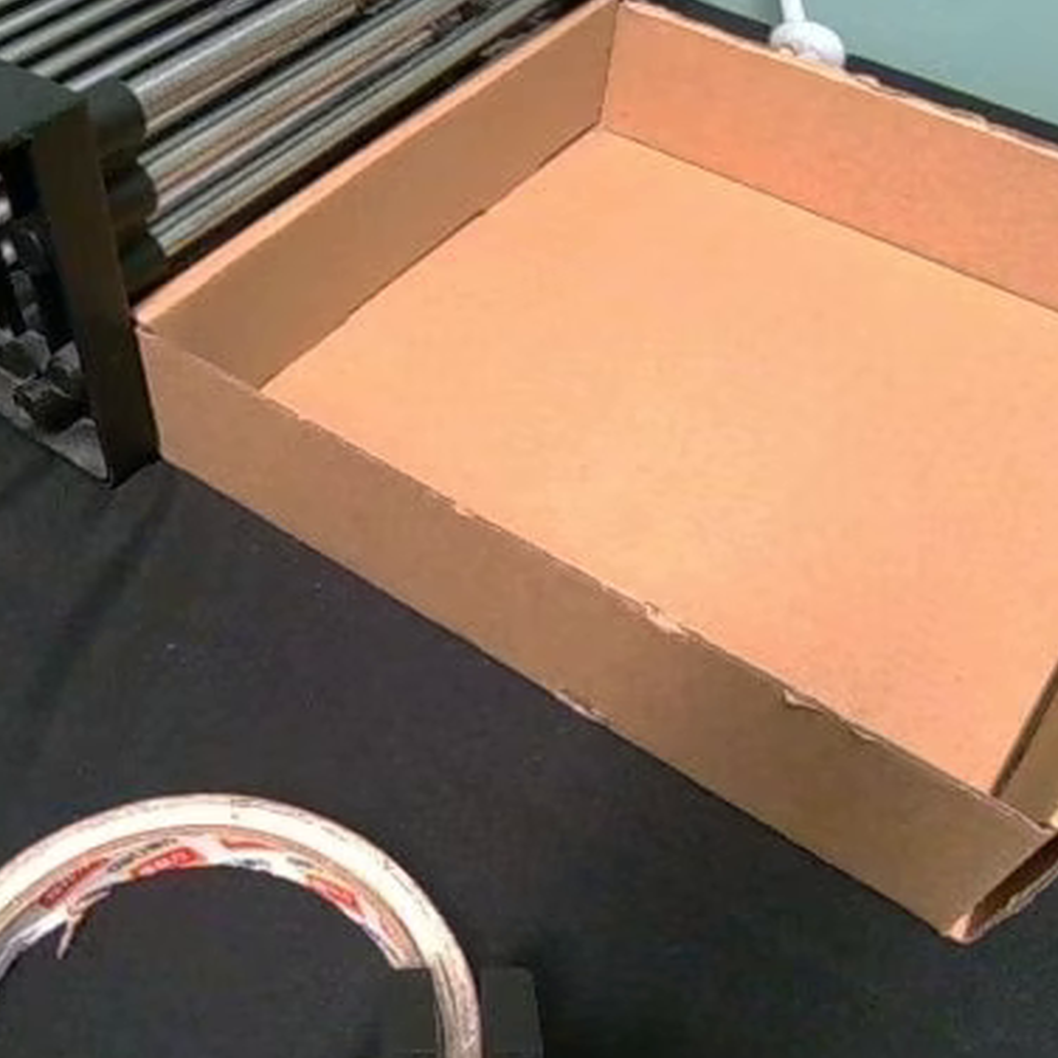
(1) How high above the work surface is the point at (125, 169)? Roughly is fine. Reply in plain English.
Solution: Its height is 6 centimetres.
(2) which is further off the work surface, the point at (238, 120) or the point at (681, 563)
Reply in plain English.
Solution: The point at (238, 120) is higher.
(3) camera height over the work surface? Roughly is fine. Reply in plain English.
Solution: The camera is at 18 centimetres.
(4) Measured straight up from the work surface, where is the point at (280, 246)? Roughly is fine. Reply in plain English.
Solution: It's 3 centimetres up.
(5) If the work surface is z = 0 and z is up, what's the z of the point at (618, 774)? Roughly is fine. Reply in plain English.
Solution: It's 0 centimetres up.
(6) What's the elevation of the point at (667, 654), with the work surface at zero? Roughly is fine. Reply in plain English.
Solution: Its height is 3 centimetres.
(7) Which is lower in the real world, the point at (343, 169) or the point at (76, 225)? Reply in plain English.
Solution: The point at (343, 169) is lower.
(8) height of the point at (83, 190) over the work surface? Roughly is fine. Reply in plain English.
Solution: It's 7 centimetres up.
